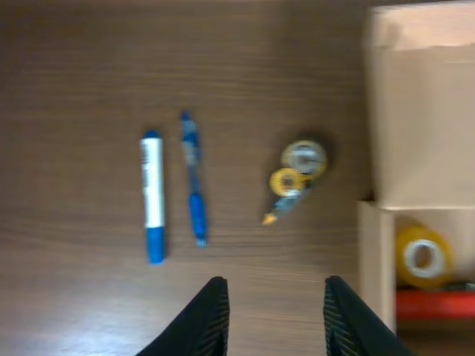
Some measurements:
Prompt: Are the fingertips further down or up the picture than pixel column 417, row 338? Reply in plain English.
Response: The fingertips are further up in the picture.

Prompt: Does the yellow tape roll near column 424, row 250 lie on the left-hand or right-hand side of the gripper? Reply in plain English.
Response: My answer: right.

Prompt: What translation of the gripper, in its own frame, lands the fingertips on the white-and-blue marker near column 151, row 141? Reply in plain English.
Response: It's 0.133 meters to the left, 0.039 meters down and 0.243 meters forward in the gripper's frame.

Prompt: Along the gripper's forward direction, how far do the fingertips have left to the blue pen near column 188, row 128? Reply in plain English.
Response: Looks like 0.257 meters.

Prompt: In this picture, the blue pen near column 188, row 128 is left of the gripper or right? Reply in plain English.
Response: For the blue pen near column 188, row 128, it's left.

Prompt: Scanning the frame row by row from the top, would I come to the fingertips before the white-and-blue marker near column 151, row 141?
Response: No.

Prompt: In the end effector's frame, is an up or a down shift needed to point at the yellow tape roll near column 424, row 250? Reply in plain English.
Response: To aim directly at the yellow tape roll near column 424, row 250, the end effector must shift, in its own frame, down.

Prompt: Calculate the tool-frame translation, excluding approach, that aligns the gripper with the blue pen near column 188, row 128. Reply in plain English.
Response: The alignment correction needed for the blue pen near column 188, row 128 in gripper coordinates is 0.097 meters to the left and 0.029 meters down.

